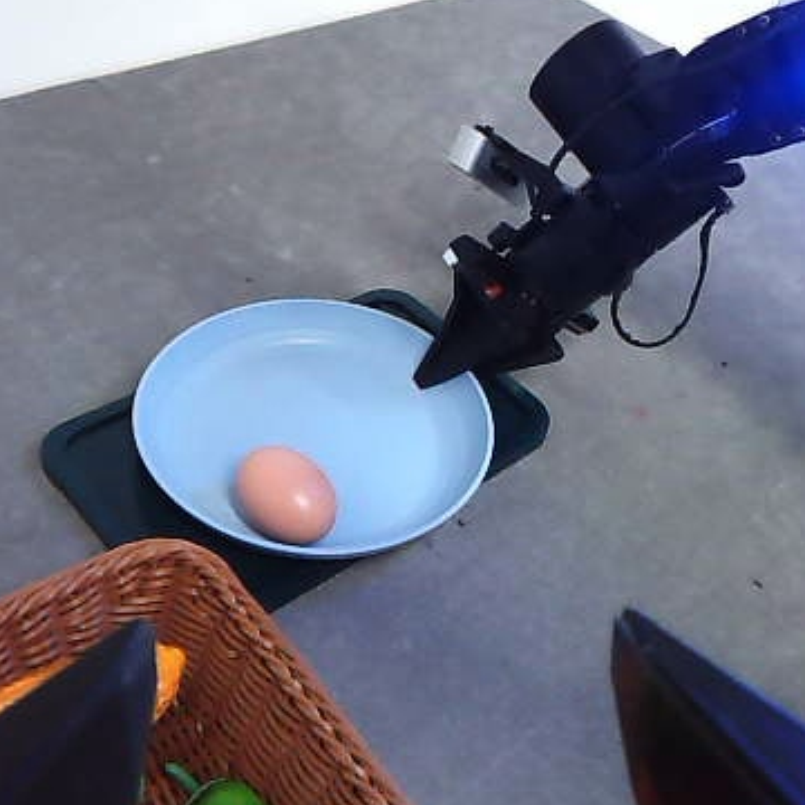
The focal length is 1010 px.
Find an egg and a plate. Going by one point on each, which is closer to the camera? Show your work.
Egg: at (285, 493), depth ≈ 51.6 cm
Plate: at (309, 376), depth ≈ 63.5 cm
Comparison: 51.6 < 63.5
Closer to the camera: egg
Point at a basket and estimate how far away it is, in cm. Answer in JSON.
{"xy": [253, 716], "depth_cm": 42.8}
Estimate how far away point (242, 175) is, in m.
0.799
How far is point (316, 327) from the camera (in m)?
0.654
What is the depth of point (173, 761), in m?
0.438
